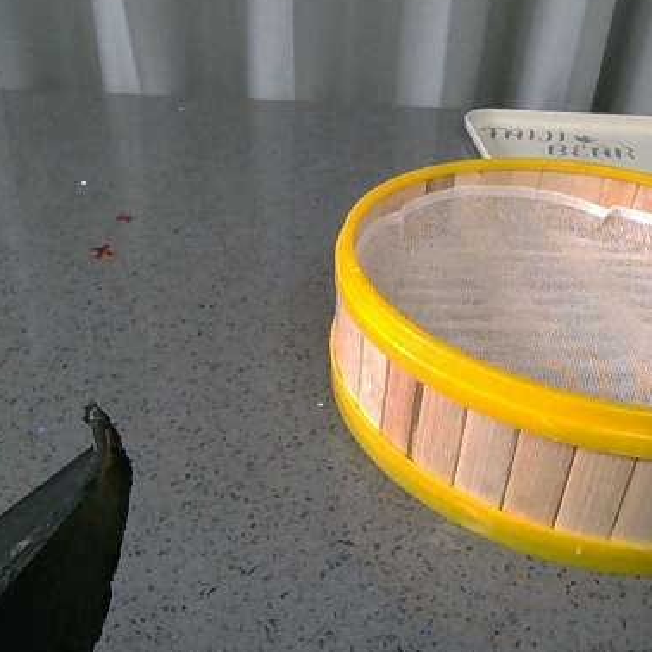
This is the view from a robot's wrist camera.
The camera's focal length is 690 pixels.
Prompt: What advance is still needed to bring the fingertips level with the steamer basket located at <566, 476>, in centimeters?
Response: It's 8.2 centimeters.

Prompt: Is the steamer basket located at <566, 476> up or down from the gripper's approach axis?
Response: The gripper should go down.

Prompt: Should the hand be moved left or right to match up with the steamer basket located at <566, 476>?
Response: That's right.

